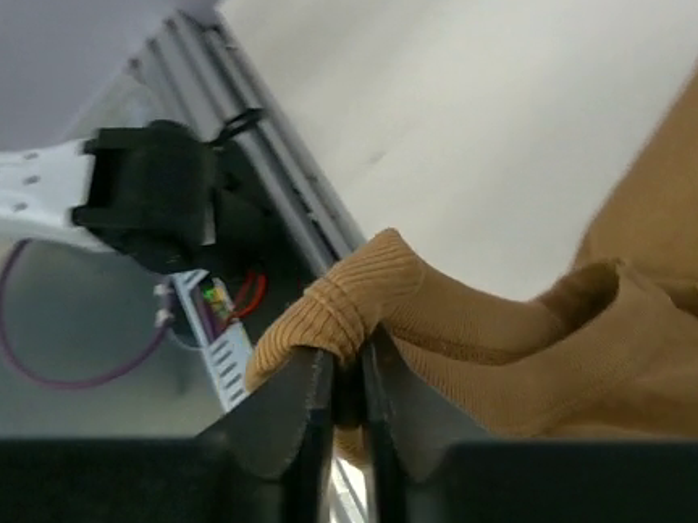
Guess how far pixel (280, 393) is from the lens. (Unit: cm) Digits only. 9.8
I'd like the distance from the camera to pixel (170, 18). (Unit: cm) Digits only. 66.6
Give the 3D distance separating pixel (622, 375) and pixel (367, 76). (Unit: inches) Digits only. 12.7
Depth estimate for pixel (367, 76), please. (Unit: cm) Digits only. 49.0
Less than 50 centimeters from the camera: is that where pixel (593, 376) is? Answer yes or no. yes
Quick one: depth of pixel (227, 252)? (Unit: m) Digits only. 0.454
